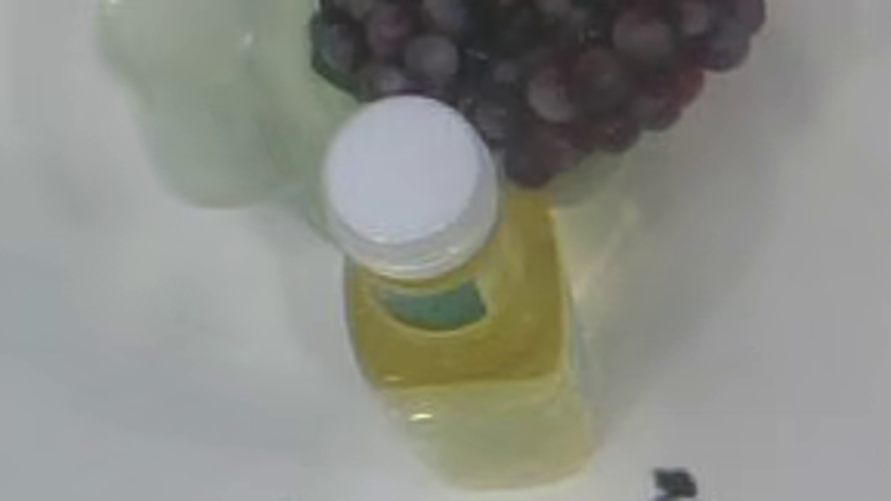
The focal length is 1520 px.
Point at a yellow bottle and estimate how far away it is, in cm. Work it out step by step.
Location: (462, 323)
Edge pixels: (346, 314), (562, 272)
Span in pixels = √((562 − 346)² + (314 − 272)²) = 220 px
Actual span ≈ 6.0 cm
Distance from the camera = focal length × actual span / span in pixels = 1520 × 6.0 / 220 = 41.5 cm
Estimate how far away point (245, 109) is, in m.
0.578
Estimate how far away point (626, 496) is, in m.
0.519
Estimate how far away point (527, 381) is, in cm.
41.6
